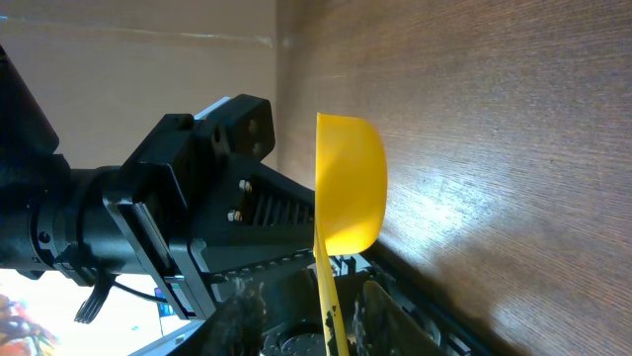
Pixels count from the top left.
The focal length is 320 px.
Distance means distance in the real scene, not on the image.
Checking: how far is the spot at 619,246 from the spot at 259,65? Roughly is fine.
Answer:
approx. 77 centimeters
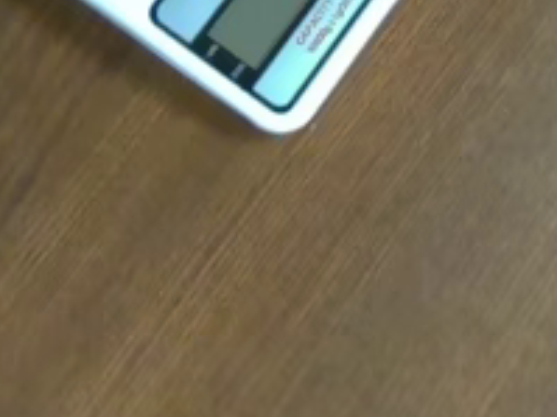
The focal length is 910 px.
Checking: how far is the spot at 499,96 from the spot at 146,113? Roughly is fine.
Answer:
approx. 12 centimeters
